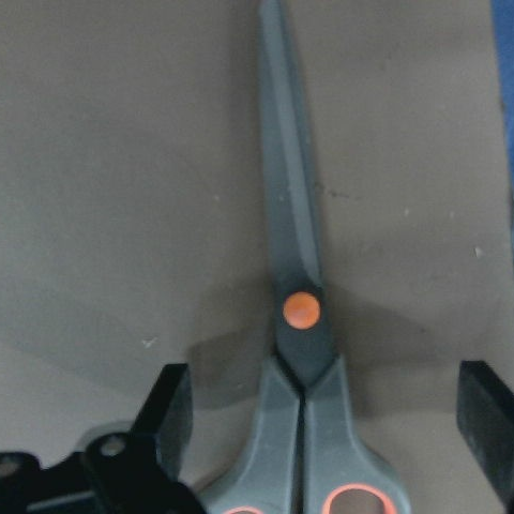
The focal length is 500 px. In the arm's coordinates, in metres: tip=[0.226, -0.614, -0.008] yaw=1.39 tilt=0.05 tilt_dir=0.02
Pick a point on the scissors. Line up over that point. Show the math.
Scissors: pixel (305, 455)
Spot straight below the gripper: (325, 377)
Offset right in the picture: about -0.007 m
Offset up in the picture: about -0.012 m
Picture right, in the arm's axes = (cos(yaw), sin(yaw)) = (cos(1.39), sin(1.39)) = (0.180, 0.984)
Picture up, in the arm's axes = (-sin(yaw), cos(yaw)) = (-0.984, 0.180)
Move = offset right * picture right + offset up * picture up = -0.007 * (0.180, 0.984) + (-0.012) * (-0.984, 0.180) = (0.011, -0.009) m
Target = tip + move = (0.226, -0.614) + (0.011, -0.009) = (0.237, -0.623) m
Distance to move = sqrt(0.011^2 + (-0.009)^2) = 0.014 m
Lined up to begin with (within 0.02 m)? 0.014 < 0.02, so yes
